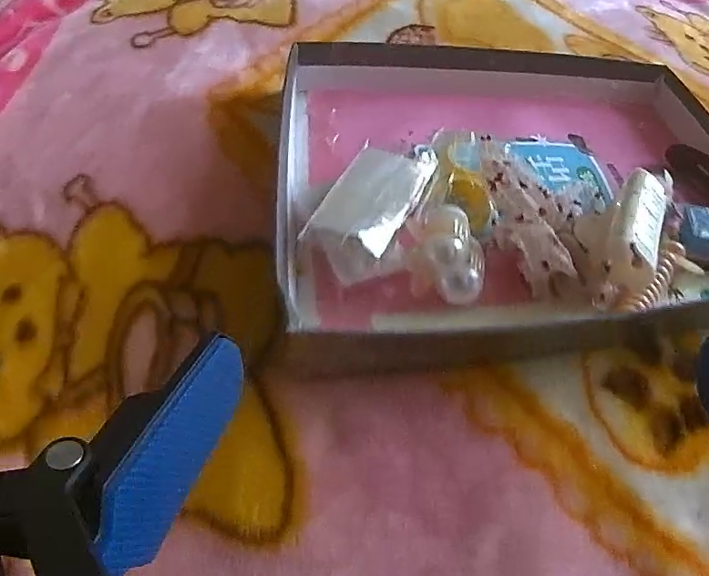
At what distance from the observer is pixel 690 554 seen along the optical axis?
20.8 cm

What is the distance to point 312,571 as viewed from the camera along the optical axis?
7.99 inches

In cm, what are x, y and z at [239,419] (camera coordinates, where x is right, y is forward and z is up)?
(-5.1, 23.6, -5.7)

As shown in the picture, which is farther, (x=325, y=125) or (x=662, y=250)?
(x=325, y=125)

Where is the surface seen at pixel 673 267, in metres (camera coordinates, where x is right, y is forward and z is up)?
(0.174, 0.274, 0.006)

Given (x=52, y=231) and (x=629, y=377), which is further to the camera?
(x=52, y=231)

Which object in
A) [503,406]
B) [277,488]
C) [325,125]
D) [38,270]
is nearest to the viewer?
[277,488]

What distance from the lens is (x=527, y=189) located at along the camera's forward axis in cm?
28.1

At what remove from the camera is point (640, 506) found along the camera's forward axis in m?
0.221

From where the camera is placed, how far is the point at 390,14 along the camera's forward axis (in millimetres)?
452

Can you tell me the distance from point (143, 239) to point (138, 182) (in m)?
0.043

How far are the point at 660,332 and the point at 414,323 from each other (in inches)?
5.02

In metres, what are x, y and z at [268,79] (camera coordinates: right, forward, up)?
(-0.066, 0.382, 0.146)

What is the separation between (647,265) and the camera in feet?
0.798

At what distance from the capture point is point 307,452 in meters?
0.230

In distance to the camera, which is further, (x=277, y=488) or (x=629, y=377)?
(x=629, y=377)

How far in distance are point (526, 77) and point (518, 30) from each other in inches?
4.49

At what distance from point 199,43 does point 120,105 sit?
0.095m

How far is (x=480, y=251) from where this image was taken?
0.270 meters

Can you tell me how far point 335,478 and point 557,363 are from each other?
11.7 cm

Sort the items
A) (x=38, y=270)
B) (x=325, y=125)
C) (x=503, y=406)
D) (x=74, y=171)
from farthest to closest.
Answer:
(x=325, y=125)
(x=74, y=171)
(x=38, y=270)
(x=503, y=406)

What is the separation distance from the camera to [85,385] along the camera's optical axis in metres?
0.237

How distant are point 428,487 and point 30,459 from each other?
173mm
